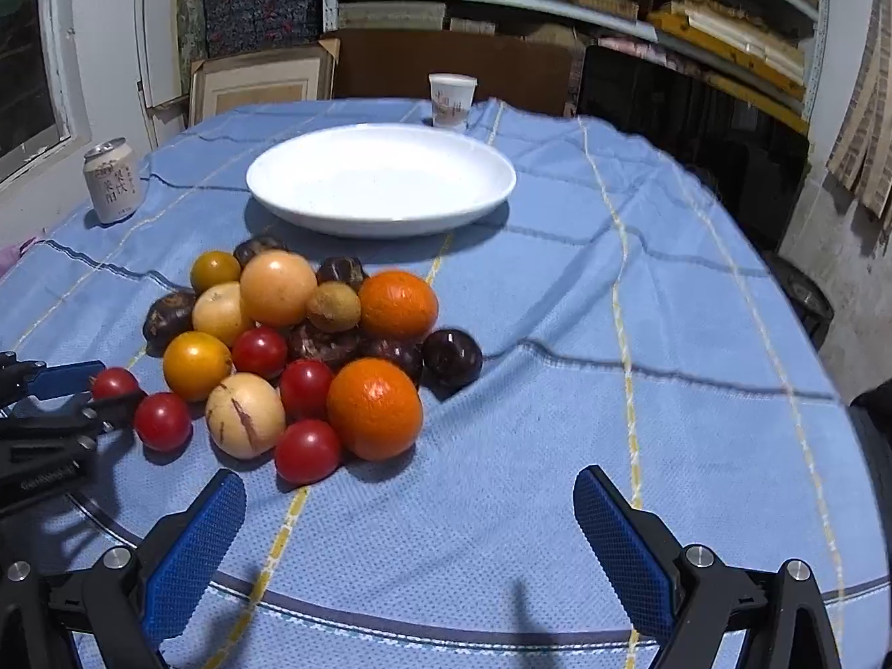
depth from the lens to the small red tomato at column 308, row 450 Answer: 16.6 centimetres
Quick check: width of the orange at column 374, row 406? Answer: 3.8 centimetres
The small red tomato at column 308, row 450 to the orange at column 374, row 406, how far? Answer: 3.5 centimetres
